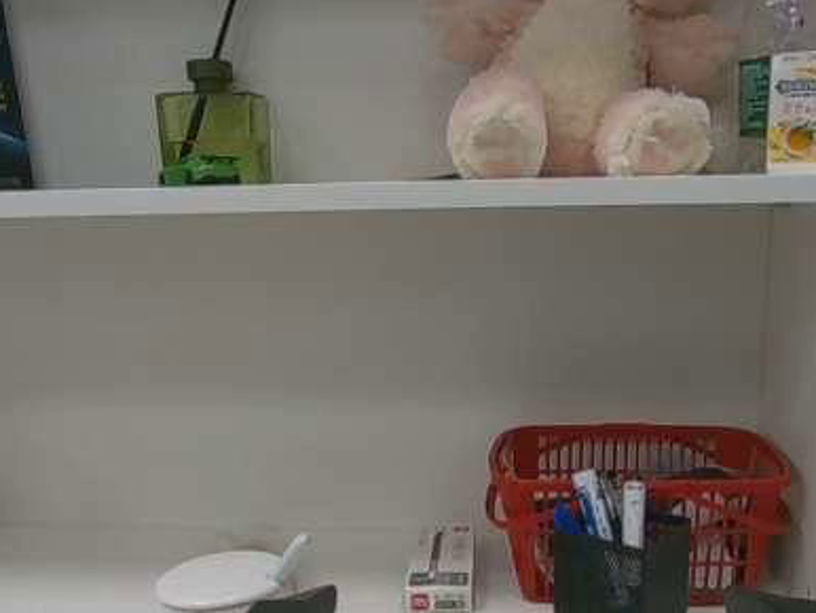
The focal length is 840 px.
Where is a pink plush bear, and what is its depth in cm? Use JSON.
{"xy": [601, 51], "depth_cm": 63.9}
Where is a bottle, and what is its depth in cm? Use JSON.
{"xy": [212, 125], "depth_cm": 75.3}
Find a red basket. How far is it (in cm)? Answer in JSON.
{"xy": [736, 510], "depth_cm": 66.6}
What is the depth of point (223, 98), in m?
0.743
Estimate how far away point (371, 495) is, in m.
0.868
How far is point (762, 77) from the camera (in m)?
0.597
